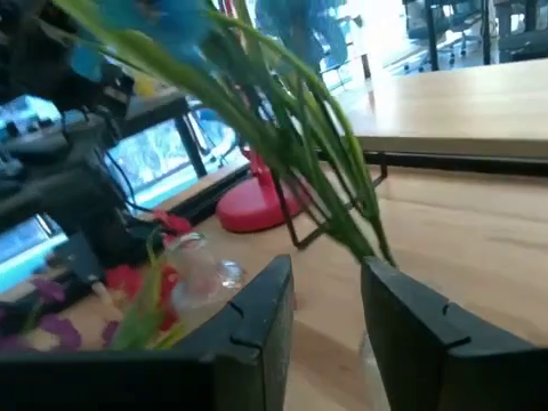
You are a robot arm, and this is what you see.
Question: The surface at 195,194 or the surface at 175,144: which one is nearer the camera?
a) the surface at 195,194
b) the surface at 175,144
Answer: a) the surface at 195,194

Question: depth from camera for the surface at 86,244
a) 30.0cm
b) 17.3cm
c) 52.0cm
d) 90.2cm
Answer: c) 52.0cm

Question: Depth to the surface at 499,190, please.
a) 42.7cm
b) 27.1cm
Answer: a) 42.7cm

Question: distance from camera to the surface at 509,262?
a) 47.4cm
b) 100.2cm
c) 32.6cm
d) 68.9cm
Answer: c) 32.6cm

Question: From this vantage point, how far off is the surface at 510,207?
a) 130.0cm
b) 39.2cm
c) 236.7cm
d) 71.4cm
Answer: b) 39.2cm

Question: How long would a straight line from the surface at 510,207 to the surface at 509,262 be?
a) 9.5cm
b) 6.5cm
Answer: a) 9.5cm

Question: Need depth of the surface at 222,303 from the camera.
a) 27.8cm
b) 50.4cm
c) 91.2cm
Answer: a) 27.8cm

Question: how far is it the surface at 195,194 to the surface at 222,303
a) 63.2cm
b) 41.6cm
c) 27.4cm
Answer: b) 41.6cm

